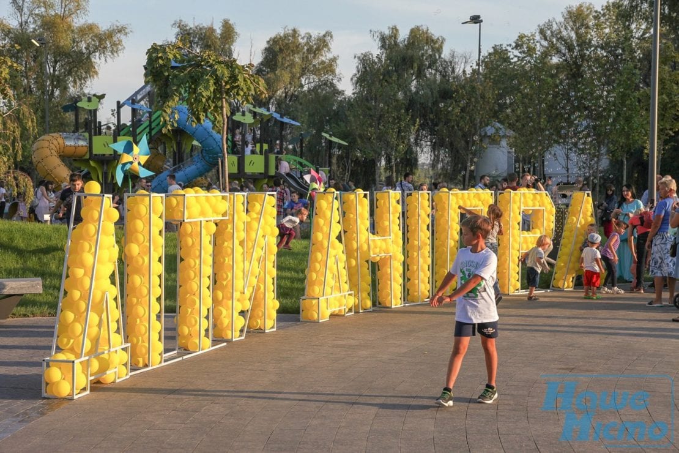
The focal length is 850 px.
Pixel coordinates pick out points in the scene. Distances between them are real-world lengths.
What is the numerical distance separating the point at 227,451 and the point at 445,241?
27.3 feet

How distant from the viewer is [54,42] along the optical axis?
4772cm

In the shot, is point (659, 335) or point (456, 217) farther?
point (456, 217)

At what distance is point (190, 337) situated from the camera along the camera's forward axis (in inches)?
350

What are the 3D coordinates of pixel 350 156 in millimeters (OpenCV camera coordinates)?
(641, -3967, 48219)

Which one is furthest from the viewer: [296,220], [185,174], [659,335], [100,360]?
[185,174]

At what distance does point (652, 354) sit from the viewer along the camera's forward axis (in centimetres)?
884

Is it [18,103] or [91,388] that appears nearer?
[91,388]

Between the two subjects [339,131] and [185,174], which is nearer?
[185,174]

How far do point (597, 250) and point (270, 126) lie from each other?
112 ft

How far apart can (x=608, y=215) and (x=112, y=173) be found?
72.6ft

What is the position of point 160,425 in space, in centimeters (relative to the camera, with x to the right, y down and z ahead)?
(-129, 143, 613)

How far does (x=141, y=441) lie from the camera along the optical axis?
5719 mm

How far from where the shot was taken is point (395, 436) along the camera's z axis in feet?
19.2

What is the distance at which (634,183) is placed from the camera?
4350cm

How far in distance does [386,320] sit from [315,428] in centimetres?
536

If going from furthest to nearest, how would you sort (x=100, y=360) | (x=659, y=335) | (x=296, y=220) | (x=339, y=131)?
1. (x=339, y=131)
2. (x=296, y=220)
3. (x=659, y=335)
4. (x=100, y=360)

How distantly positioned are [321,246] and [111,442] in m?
5.82

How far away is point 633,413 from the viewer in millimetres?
6414

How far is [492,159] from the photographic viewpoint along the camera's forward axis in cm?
5088

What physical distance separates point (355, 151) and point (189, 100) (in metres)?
30.6

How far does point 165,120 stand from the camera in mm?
18266

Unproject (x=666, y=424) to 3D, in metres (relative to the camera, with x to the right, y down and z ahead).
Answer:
(2.34, 1.42, 6.10)
